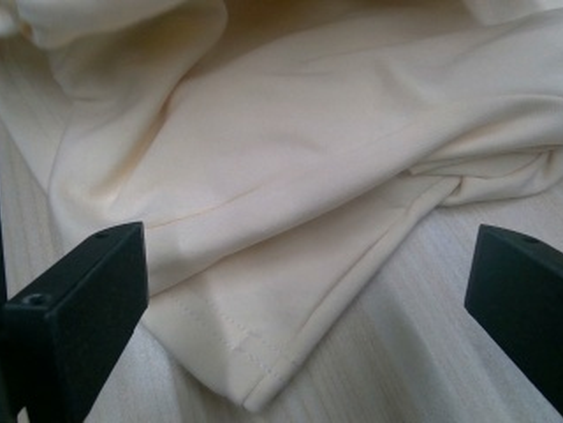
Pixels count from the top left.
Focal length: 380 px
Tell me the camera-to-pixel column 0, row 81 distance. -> 15.6 centimetres
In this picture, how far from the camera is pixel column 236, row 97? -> 14.3 centimetres
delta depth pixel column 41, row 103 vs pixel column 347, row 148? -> 3.3 centimetres
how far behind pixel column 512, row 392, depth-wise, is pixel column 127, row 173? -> 2.6 centimetres
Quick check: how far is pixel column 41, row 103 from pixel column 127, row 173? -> 6.0 centimetres
